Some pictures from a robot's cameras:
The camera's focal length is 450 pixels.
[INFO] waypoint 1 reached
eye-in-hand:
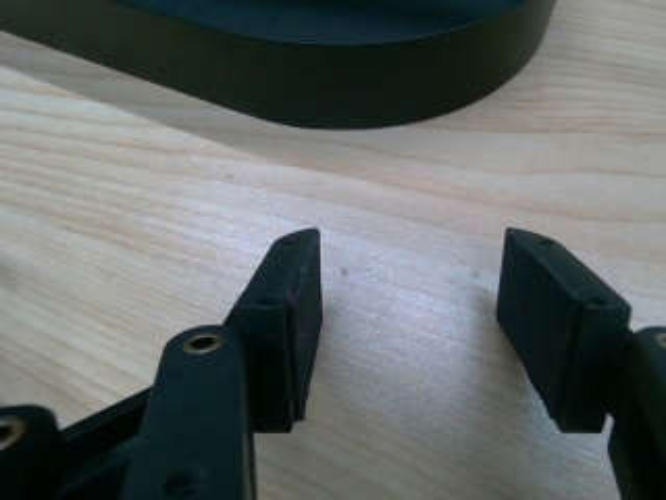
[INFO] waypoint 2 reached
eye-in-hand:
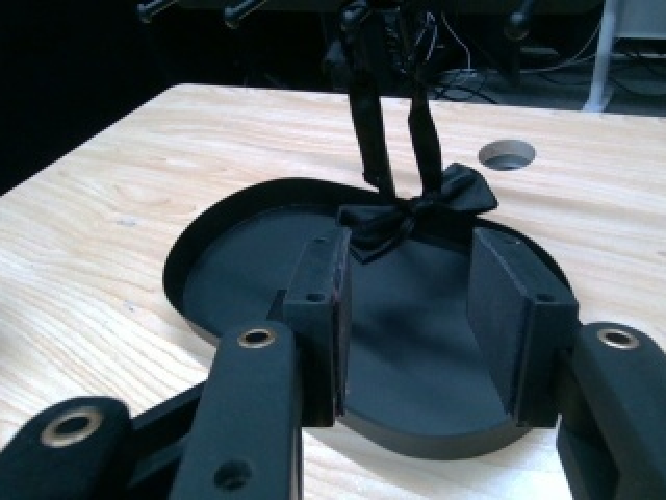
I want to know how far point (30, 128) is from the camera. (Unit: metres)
1.10
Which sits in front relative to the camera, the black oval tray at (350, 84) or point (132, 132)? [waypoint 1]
black oval tray at (350, 84)
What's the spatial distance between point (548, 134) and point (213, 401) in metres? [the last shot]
0.42
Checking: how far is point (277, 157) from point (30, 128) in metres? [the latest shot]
0.90
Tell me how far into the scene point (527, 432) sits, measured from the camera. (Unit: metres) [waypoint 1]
0.09
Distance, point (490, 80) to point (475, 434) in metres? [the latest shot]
1.90
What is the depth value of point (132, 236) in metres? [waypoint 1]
0.13
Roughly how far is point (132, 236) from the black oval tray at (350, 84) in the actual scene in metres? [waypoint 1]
0.07
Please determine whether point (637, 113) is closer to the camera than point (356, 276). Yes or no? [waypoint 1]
No.
